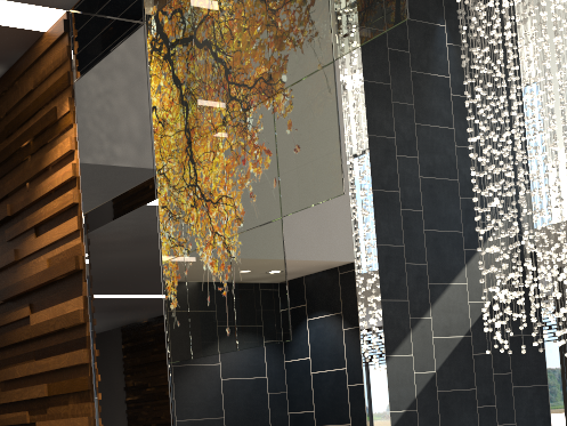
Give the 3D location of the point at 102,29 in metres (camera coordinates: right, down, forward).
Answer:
(-0.66, -0.65, 3.66)

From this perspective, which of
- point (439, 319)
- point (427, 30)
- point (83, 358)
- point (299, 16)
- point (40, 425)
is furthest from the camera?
point (427, 30)

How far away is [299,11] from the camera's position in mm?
4566

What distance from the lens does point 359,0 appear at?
423 cm

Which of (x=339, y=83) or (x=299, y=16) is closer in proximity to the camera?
(x=299, y=16)

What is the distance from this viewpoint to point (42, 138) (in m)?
3.72

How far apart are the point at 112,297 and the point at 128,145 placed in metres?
0.56

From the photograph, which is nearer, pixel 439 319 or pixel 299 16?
pixel 299 16

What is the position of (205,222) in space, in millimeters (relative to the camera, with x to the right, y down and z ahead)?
(-402, 51, 5129)

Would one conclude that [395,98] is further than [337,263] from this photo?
Yes

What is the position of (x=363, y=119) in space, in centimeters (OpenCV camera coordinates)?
(78, -91, 1030)

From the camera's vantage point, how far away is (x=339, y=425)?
388 inches

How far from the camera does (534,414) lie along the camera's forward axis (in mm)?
10887

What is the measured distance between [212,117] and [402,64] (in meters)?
5.95

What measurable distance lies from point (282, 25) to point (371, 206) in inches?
220

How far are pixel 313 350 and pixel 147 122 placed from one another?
22.6ft

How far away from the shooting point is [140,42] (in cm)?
375

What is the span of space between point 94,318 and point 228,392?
697cm

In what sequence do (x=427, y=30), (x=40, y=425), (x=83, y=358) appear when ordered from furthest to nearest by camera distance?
(x=427, y=30), (x=40, y=425), (x=83, y=358)

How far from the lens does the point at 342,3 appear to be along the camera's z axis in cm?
432

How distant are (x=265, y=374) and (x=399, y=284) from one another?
5.65 feet

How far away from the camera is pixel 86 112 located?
11.6ft

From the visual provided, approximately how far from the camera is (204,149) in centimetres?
517
